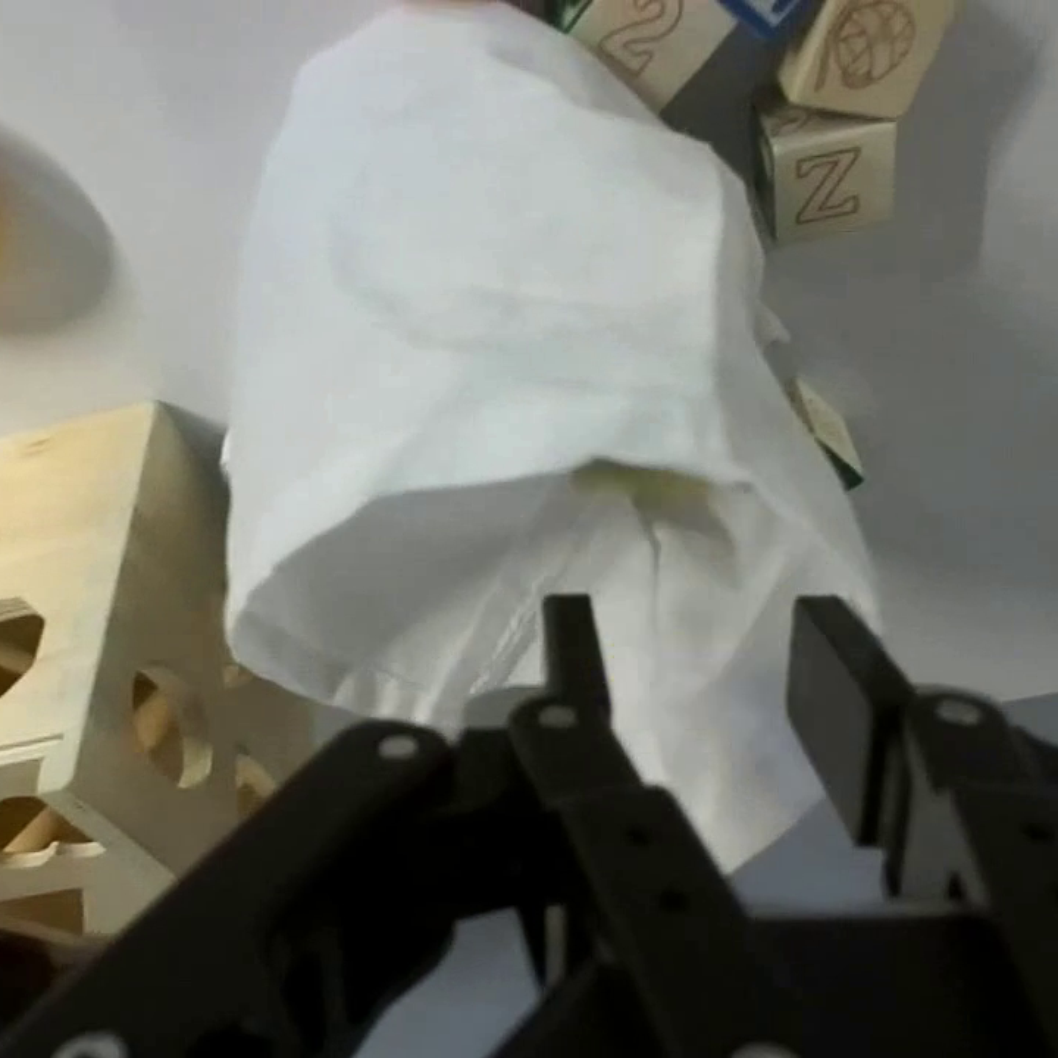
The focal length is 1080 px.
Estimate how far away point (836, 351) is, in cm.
35.3
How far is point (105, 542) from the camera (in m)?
0.315
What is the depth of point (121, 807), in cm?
28.5
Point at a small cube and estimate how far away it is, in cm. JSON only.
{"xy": [853, 71], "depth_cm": 25.0}
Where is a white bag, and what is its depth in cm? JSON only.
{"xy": [500, 325], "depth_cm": 18.1}
